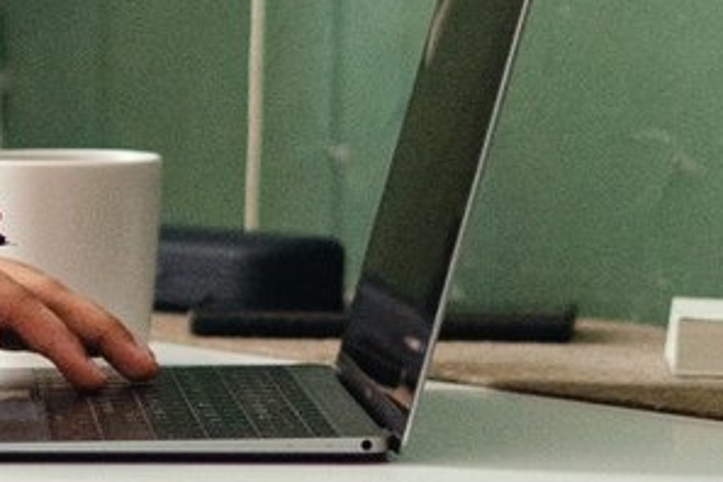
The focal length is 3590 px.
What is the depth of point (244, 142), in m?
1.760
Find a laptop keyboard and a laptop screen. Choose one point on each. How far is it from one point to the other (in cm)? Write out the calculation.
Laptop keyboard: pixel (188, 407), depth: about 128.4 cm
Laptop screen: pixel (436, 159), depth: about 131.9 cm
Offset in the image plane: about 12.7 cm
Depth offset = 131.9 - 128.4 = 3.5 cm
Total distance = sqrt(offset in the image plane^2 + depth offset^2) = sqrt(12.7^2 + 3.5^2) = 13.2 cm
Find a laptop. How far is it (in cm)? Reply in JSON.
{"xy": [376, 305], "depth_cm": 134.7}
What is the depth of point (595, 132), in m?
1.592
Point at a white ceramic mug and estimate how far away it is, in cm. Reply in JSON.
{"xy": [79, 217], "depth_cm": 142.5}
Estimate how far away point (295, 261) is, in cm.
157.4
